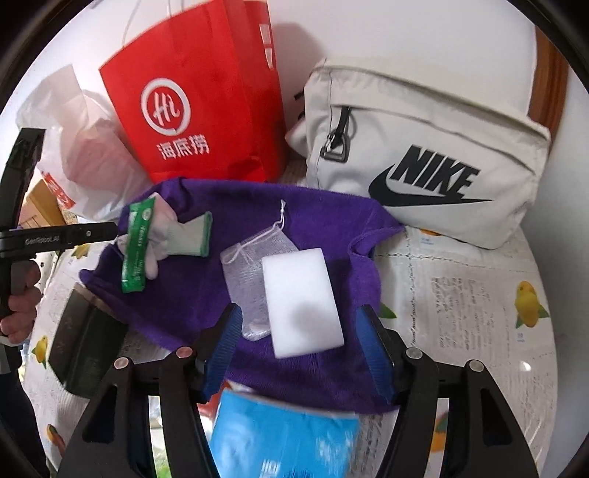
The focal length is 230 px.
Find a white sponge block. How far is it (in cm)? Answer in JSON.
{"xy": [303, 316], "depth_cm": 15.7}
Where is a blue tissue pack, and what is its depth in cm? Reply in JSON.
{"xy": [258, 438], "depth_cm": 9.7}
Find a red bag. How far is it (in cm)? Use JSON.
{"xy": [193, 88], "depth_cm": 18.6}
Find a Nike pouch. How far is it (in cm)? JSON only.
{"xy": [409, 136], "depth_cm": 18.4}
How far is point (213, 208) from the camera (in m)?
0.296
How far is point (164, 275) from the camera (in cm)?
23.8
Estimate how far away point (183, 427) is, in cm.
4.1
